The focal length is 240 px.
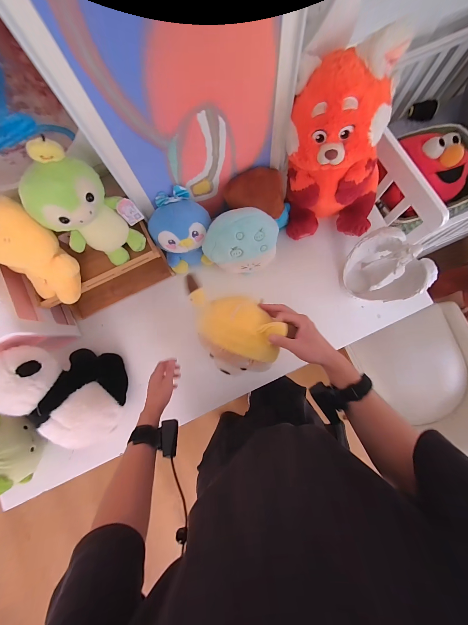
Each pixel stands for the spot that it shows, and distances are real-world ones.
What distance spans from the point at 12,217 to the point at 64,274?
0.135 metres

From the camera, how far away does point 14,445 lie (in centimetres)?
59.2

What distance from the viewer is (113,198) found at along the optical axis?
1.686 feet

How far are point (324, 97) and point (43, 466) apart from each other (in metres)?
1.073

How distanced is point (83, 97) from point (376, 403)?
2.149 feet

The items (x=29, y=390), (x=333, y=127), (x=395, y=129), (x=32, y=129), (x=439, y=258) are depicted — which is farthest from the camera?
(x=439, y=258)

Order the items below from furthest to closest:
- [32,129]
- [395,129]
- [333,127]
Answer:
[395,129], [333,127], [32,129]

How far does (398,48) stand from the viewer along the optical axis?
0.433 m

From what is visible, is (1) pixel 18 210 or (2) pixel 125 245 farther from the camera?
(2) pixel 125 245

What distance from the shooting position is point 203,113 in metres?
0.457

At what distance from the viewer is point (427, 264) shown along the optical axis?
54.4 cm

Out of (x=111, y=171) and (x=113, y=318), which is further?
(x=113, y=318)

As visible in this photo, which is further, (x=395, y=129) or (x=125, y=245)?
(x=395, y=129)

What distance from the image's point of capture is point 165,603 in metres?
0.243

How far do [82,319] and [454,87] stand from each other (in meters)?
1.701

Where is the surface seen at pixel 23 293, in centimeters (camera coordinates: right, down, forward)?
(-52.2, -4.8, 59.1)

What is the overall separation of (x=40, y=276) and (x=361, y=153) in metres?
0.760

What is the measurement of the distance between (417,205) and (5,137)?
0.933 metres

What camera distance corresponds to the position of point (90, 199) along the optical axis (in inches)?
17.70

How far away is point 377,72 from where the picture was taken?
43.2 cm

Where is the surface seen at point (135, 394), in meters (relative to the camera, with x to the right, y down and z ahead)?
(-0.295, 0.245, 0.717)

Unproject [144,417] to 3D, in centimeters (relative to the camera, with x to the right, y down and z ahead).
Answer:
(-19.4, 22.9, 52.0)

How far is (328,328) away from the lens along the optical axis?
2.600ft
